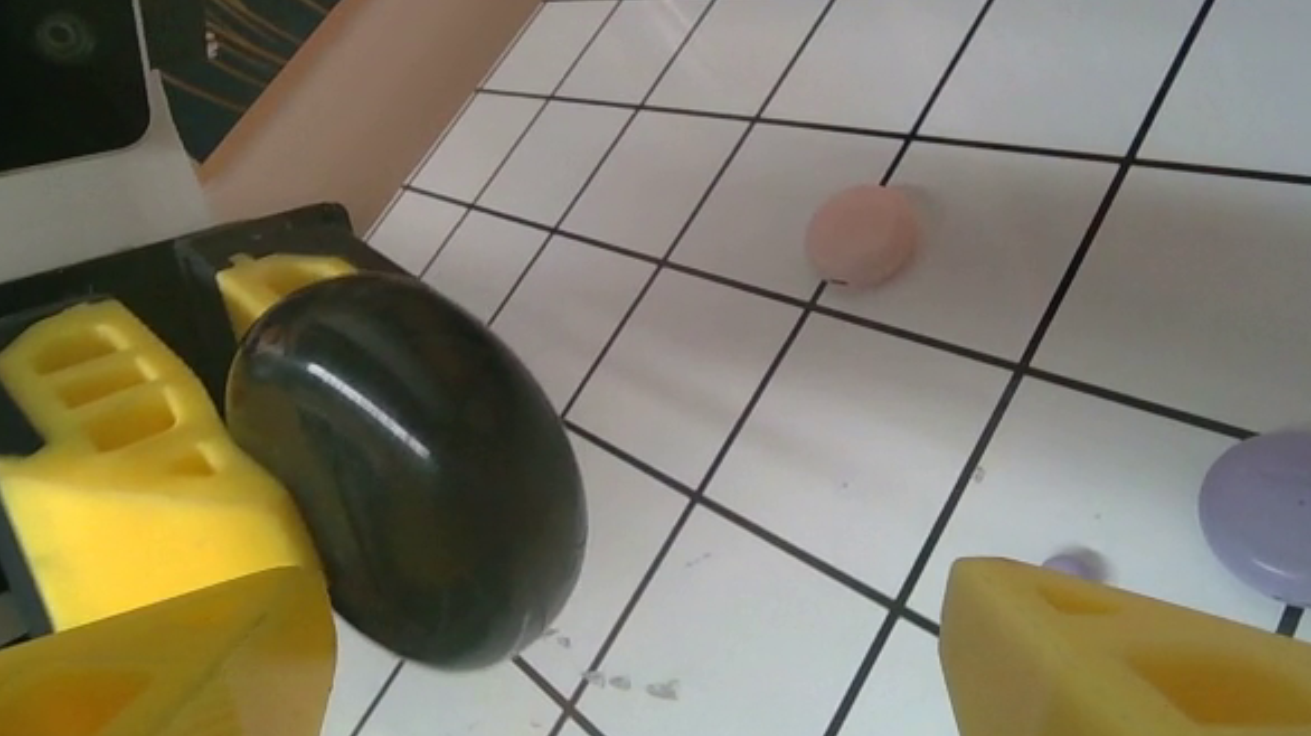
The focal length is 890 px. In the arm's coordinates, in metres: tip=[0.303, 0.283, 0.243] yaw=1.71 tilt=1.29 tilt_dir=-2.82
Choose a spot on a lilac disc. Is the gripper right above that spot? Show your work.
Lilac disc: pixel (1278, 511)
Where the gripper would land: below the image
Offset right in the image ≈ 0.081 m
Offset up in the image ≈ 0.084 m
Image right, in the arm's axes = (cos(yaw), sin(yaw)) = (cos(1.71), sin(1.71)) = (-0.139, 0.990)
Image up, in the arm's axes = (-sin(yaw), cos(yaw)) = (-0.990, -0.139)
Move = offset right × image right + offset up × image up = 0.081 × (-0.139, 0.990) + 0.084 × (-0.990, -0.139) = (-0.094, 0.069) m
New position = tip + move = (0.303, 0.283) + (-0.094, 0.069) = (0.209, 0.352) m
Length of the move = √((-0.094)² + 0.069²) = 0.117 m
Lined up (within 0.02 m)? 0.117 ≥ 0.02, so no
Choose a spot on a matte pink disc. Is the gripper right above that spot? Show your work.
Matte pink disc: pixel (864, 231)
Where the gripper would land: below the image
Offset right in the image ≈ -0.004 m
Offset up in the image ≈ 0.249 m
Image right, in the arm's axes = (cos(yaw), sin(yaw)) = (cos(1.71), sin(1.71)) = (-0.139, 0.990)
Image up, in the arm's axes = (-sin(yaw), cos(yaw)) = (-0.990, -0.139)
Move = offset right × image right + offset up × image up = -0.004 × (-0.139, 0.990) + 0.249 × (-0.990, -0.139) = (-0.246, -0.039) m
New position = tip + move = (0.303, 0.283) + (-0.246, -0.039) = (0.057, 0.244) m
Length of the move = √((-0.246)² + (-0.039)²) = 0.249 m
Lined up (within 0.02 m)? 0.249 ≥ 0.02, so no
